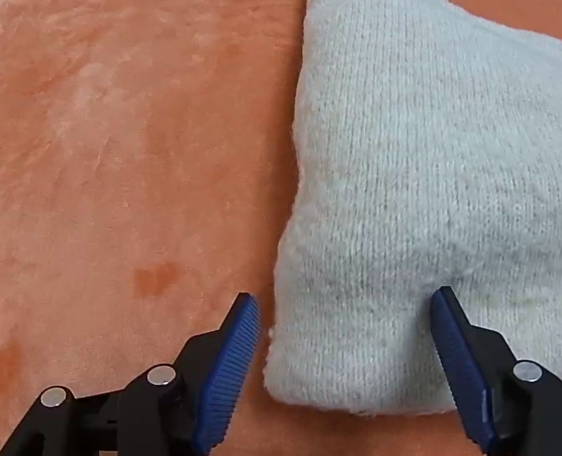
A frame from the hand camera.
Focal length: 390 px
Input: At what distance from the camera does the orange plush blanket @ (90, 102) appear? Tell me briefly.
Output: The estimated depth of the orange plush blanket @ (90, 102) from the camera is 20.1 centimeters.
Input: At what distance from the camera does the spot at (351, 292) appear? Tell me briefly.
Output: The estimated depth of the spot at (351, 292) from the camera is 12.8 centimeters.
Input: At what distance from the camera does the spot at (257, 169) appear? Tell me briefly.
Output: The estimated depth of the spot at (257, 169) from the camera is 19.8 centimeters.
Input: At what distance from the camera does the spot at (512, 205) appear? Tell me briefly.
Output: The estimated depth of the spot at (512, 205) from the camera is 12.1 centimeters.
